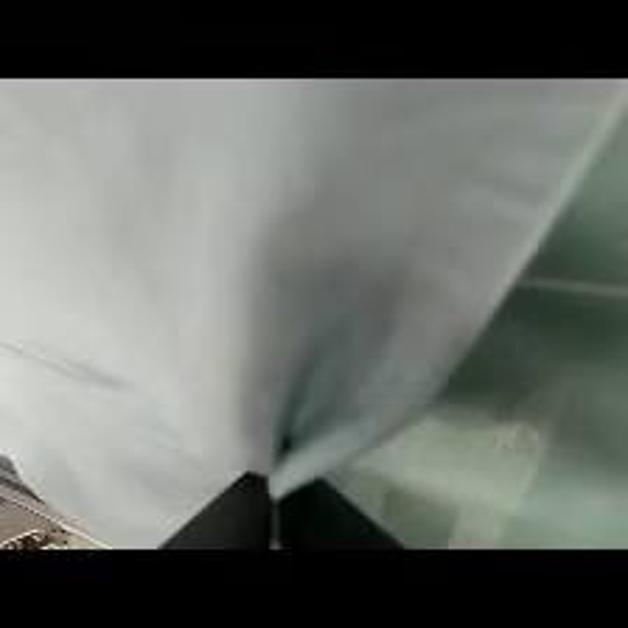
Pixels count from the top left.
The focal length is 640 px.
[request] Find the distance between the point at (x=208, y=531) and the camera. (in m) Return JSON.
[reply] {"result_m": 0.139}
